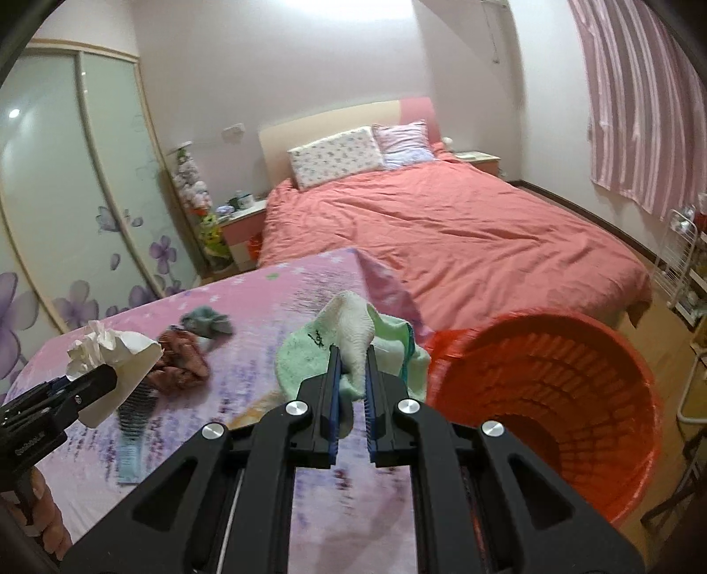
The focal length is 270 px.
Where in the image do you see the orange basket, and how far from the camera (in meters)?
[553, 398], 0.302 meters

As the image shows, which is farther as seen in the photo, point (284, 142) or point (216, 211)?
point (216, 211)

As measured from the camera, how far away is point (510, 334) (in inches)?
11.19

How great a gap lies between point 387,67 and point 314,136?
0.907m

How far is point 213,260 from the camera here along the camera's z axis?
2.200 m

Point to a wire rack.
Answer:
[681, 274]

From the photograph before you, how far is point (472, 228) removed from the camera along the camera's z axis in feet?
3.235

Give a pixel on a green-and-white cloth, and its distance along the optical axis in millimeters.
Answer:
[354, 340], 116 millimeters

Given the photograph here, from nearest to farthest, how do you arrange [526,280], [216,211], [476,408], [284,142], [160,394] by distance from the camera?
[160,394] → [476,408] → [526,280] → [284,142] → [216,211]

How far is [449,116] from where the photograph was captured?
2.041 m

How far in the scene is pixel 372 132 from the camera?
75.47 inches

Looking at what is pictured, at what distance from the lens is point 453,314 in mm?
634

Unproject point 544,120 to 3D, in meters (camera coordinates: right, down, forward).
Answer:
(1.862, -1.632, 1.790)

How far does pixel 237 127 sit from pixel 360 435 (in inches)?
92.89

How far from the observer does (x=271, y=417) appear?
2.80 inches

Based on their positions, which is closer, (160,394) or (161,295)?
(160,394)

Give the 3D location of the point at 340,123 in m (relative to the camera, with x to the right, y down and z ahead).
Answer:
(-0.105, -1.303, 1.888)

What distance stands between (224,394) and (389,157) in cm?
205.3

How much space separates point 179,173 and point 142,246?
0.702 m

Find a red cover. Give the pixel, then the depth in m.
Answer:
(442,230), 1.027 m

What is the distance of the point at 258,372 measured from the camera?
28.1cm
